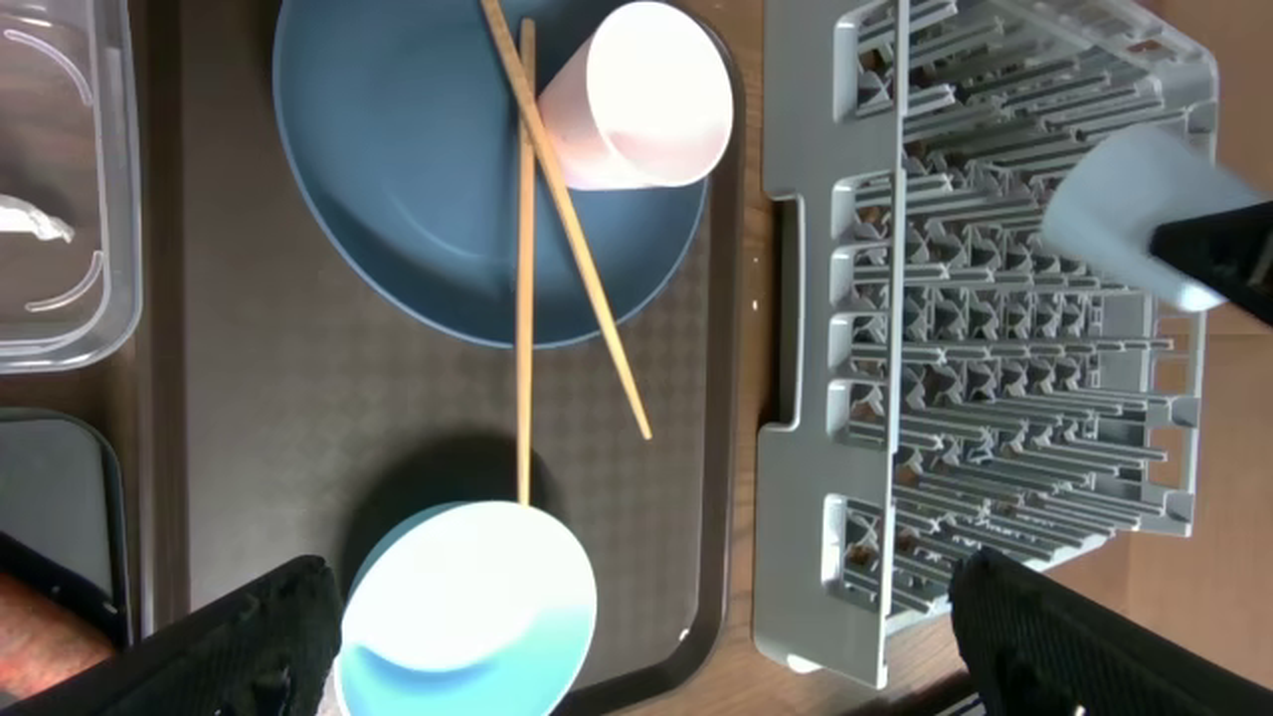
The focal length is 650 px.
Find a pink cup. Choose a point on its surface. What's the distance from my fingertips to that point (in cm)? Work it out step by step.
Where the fingertips would meet: at (634, 588), depth: about 9.5 cm
Pink cup: at (639, 96), depth: about 28.8 cm
Forward = object depth - fingertip depth = 28.8 - 9.5 = 19.3 cm
Right of the fingertips: about 0.0 cm
Down from the fingertips: about -15.1 cm
Distance = sqrt(forward^2 + right^2 + down^2) = sqrt(19.3^2 + 0.0^2 + (-15.1)^2) = 24.5 cm
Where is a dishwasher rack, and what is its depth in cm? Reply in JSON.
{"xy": [975, 408], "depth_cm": 54.9}
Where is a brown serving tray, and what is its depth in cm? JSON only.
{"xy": [325, 416], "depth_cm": 29.1}
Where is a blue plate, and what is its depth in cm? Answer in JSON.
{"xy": [394, 108], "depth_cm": 29.6}
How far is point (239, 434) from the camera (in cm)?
27.3
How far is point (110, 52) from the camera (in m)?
0.196
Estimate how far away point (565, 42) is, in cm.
33.4
